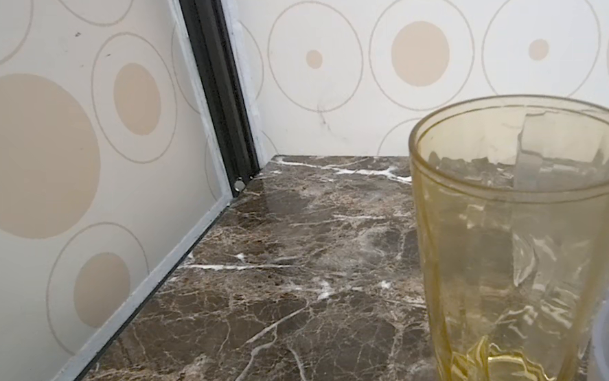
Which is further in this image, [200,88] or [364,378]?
[200,88]

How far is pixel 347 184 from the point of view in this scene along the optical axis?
1.499 feet

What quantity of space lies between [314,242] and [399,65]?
0.669 ft

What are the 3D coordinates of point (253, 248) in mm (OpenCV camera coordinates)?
(-39, 46, 388)

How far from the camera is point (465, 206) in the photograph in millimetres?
143

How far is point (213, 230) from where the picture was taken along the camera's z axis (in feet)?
1.393

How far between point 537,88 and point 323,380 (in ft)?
1.112

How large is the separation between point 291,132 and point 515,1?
0.872 ft

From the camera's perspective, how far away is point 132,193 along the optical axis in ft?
1.441

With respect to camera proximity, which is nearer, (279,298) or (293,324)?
(293,324)

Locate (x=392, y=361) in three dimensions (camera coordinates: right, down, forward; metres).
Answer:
(0.052, 0.095, 0.262)

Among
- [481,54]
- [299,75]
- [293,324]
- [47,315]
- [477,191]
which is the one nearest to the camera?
[477,191]

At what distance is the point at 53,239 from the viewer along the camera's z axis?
367 millimetres

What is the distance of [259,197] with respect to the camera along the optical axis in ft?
1.525

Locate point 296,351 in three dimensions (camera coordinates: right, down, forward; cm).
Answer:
(-0.3, 9.4, 28.3)

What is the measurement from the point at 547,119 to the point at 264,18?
37.3 centimetres

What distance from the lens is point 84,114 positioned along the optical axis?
39.5 cm

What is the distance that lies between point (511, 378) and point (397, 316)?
4.68 inches

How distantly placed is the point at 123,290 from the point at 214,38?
24.6 centimetres

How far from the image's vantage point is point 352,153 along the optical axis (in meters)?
0.531

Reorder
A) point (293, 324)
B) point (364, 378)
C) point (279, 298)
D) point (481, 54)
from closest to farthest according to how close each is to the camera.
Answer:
1. point (364, 378)
2. point (293, 324)
3. point (279, 298)
4. point (481, 54)

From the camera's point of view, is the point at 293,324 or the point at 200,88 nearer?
the point at 293,324

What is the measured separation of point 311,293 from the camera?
1.073ft
